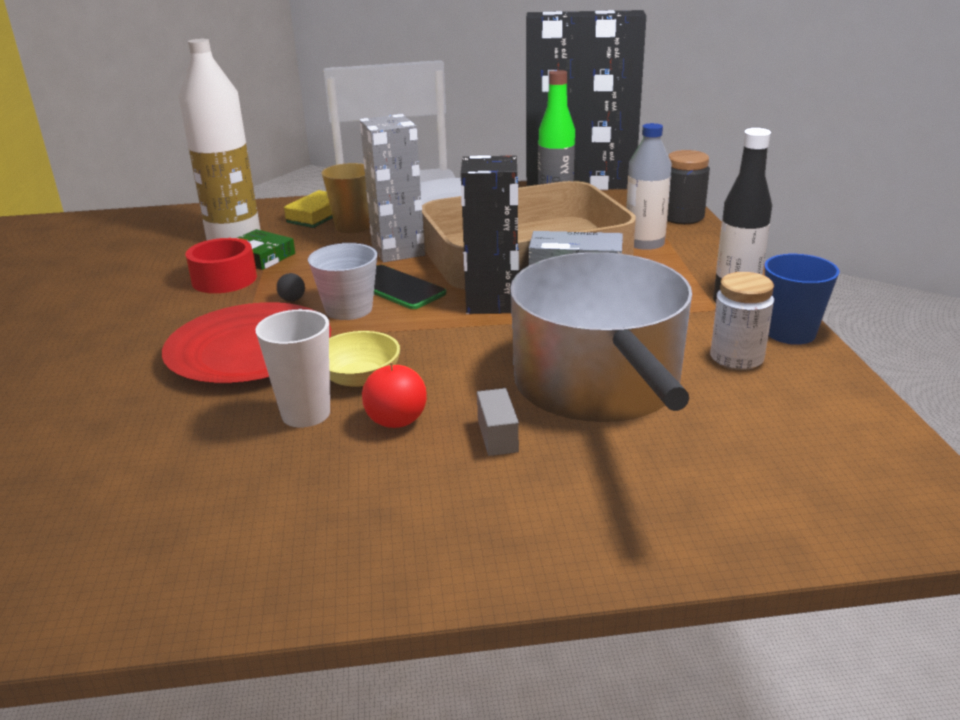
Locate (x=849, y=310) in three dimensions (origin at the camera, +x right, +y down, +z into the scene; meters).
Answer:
(1.347, -0.180, 3.170)

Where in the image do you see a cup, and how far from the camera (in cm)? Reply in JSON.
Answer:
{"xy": [298, 364], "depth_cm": 90.4}

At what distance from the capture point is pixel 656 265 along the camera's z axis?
102.5 centimetres

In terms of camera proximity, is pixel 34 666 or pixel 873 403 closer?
pixel 34 666

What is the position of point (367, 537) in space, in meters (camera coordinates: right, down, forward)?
(-0.103, 0.162, 0.794)

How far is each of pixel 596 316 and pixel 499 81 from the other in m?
3.11

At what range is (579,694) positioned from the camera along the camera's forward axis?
1.76 meters

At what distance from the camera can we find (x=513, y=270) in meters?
1.14

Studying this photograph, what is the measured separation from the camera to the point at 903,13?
294.0 cm

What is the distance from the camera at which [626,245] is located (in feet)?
4.22

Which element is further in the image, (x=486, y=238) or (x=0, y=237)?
(x=0, y=237)

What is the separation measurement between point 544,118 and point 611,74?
0.16 meters

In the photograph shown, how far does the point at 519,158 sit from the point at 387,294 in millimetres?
2996

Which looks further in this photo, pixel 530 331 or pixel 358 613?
pixel 530 331

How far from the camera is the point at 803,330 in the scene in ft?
3.50

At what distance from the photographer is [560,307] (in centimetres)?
108.1

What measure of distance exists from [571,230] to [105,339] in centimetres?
72.2

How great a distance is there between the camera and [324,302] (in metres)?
1.17
